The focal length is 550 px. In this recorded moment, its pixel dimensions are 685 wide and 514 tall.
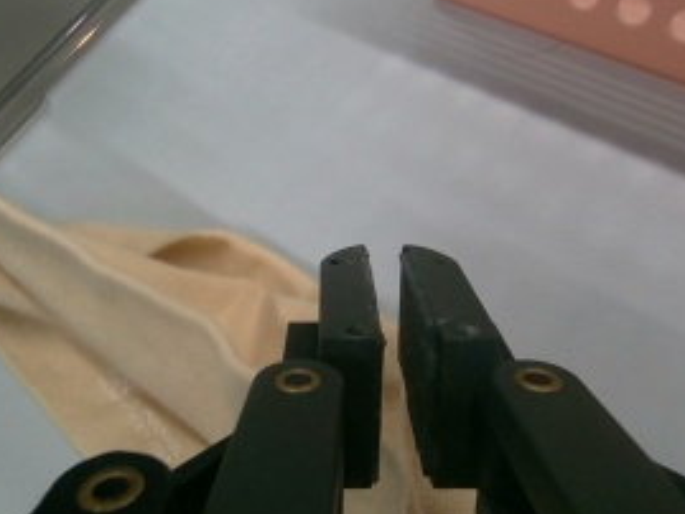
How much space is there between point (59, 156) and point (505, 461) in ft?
0.665

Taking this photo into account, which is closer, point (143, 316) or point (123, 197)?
point (143, 316)

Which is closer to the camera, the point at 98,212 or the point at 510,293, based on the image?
the point at 510,293

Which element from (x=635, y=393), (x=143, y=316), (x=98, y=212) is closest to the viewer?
(x=635, y=393)

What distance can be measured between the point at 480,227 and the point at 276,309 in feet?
0.212

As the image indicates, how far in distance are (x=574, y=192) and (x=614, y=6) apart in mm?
55

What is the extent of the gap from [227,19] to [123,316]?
5.21 inches

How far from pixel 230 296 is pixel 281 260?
0.019 meters

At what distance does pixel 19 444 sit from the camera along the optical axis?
0.164m

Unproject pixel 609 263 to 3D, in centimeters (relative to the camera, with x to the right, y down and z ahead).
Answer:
(7.4, 0.2, 15.2)

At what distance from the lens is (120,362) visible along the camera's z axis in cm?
16.1

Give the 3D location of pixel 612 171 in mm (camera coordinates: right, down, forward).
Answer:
(80, -25, 163)

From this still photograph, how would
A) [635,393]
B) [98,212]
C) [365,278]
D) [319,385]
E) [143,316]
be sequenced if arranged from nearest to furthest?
[319,385]
[365,278]
[635,393]
[143,316]
[98,212]

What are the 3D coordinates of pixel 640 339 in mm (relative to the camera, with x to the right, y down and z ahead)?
(77, 21, 142)

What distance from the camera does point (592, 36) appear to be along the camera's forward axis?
17.5 cm

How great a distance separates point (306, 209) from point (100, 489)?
130 mm

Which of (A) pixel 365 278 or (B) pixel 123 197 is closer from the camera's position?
(A) pixel 365 278

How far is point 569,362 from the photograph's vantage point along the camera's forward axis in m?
0.143

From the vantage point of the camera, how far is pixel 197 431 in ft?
0.473

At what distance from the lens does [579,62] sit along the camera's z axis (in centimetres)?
18.2

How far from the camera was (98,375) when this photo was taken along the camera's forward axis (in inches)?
6.51

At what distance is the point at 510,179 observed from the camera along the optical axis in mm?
169

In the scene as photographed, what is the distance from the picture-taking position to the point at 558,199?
0.536 feet
